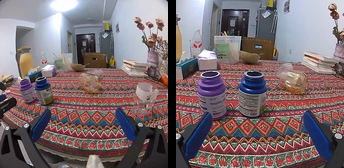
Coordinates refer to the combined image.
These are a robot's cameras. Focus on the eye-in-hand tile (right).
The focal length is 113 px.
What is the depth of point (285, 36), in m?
2.378
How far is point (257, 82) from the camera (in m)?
0.230
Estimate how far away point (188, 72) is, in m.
0.441
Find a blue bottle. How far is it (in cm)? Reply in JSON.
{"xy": [252, 94], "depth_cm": 22.8}
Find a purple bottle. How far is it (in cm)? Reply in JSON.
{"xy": [212, 95], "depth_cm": 20.6}
